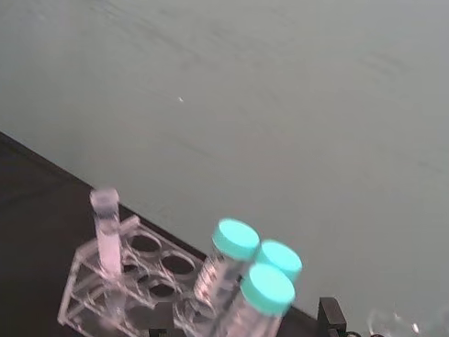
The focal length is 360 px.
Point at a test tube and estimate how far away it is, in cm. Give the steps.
Pixel: (107, 229)
Edges: (95, 233), (119, 232)
Size in pixels = sqrt((119 - 95)^2 + (233 - 232)^2) = 24 px
True size: about 1.6 cm
Distance from the camera = focal length * true size / size in pixels = 360 * 1.6 / 24 = 24.0 cm
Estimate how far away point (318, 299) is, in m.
0.828
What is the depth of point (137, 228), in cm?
32.2
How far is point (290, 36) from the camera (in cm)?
67.4
